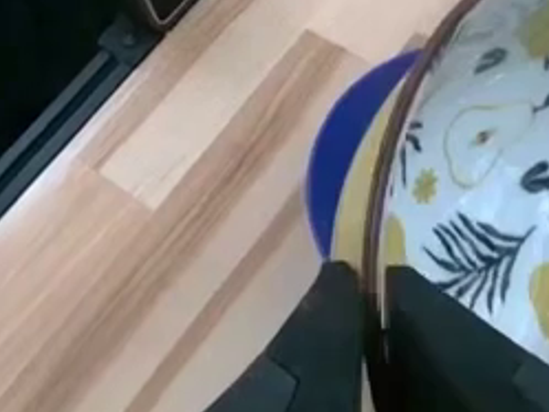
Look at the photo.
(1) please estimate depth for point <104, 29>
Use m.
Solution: 0.352
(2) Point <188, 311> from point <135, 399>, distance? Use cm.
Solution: 3.7
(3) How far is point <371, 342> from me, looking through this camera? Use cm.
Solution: 9.4
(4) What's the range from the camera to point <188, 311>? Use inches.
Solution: 11.0
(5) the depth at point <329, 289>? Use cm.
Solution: 9.7
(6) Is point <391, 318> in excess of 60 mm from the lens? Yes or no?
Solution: yes
